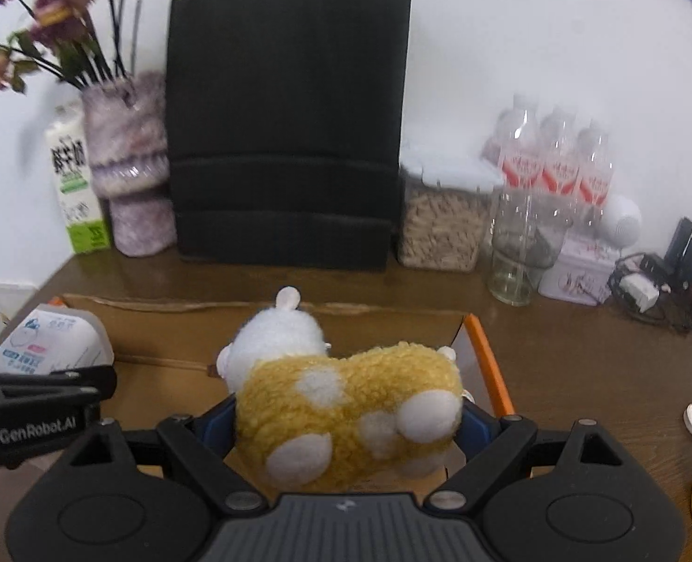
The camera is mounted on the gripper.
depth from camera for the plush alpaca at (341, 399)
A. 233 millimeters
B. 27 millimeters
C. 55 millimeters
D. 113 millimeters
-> D.
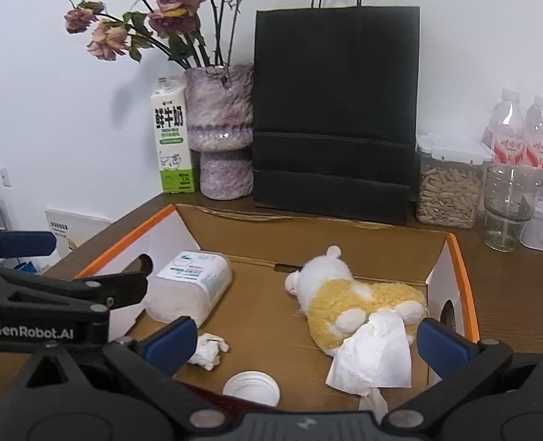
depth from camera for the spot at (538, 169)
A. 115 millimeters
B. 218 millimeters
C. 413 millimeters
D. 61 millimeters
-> C.
